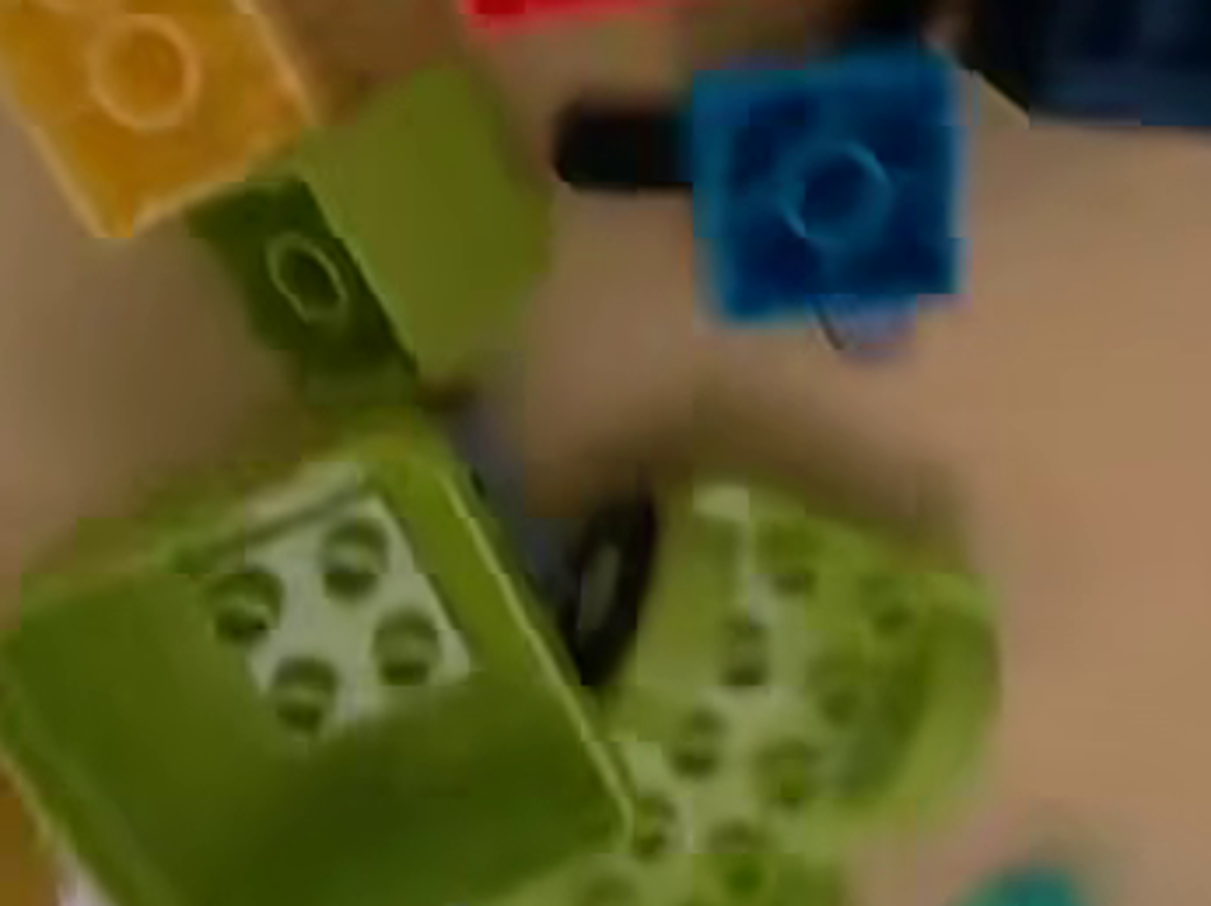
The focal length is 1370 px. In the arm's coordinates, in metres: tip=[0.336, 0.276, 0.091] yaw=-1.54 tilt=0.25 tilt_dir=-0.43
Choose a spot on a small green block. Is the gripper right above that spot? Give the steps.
Small green block: at (425, 225)
Spot straight below the gripper: (529, 362)
Offset right in the image ≈ -0.013 m
Offset up in the image ≈ 0.025 m
Image right, in the arm's axes = (cos(yaw), sin(yaw)) = (cos(-1.54), sin(-1.54)) = (0.031, -1.000)
Image up, in the arm's axes = (-sin(yaw), cos(yaw)) = (1.000, 0.031)
Move = offset right * image right + offset up * image up = -0.013 * (0.031, -1.000) + 0.025 * (1.000, 0.031) = (0.025, 0.014) m
Goal = tip + move = (0.336, 0.276) + (0.025, 0.014) = (0.361, 0.290) m
Distance to move = sqrt(0.025^2 + 0.014^2) = 0.029 m
Lined up (within 0.02 m)? 0.029 >= 0.02, so no
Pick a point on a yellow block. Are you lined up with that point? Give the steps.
Yellow block: at (99, 8)
Spot straight below the gripper: (529, 362)
Offset right in the image ≈ -0.051 m
Offset up in the image ≈ 0.054 m
Image right, in the arm's axes = (cos(yaw), sin(yaw)) = (cos(-1.54), sin(-1.54)) = (0.031, -1.000)
Image up, in the arm's axes = (-sin(yaw), cos(yaw)) = (1.000, 0.031)
Move = offset right * image right + offset up * image up = -0.051 * (0.031, -1.000) + 0.054 * (1.000, 0.031) = (0.052, 0.053) m
Goal = tip + move = (0.336, 0.276) + (0.052, 0.053) = (0.388, 0.329) m
Distance to move = sqrt(0.052^2 + 0.053^2) = 0.074 m
Lined up (within 0.02 m)? 0.074 >= 0.02, so no
